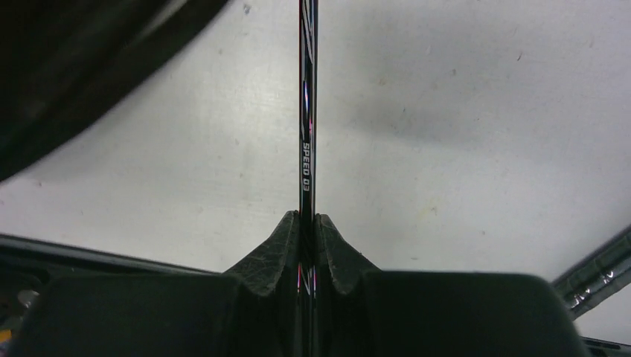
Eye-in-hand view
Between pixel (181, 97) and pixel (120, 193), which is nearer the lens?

pixel (181, 97)

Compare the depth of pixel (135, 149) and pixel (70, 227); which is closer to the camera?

pixel (135, 149)

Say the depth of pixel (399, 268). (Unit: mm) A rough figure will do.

277

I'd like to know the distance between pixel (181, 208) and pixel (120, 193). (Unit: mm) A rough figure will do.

52

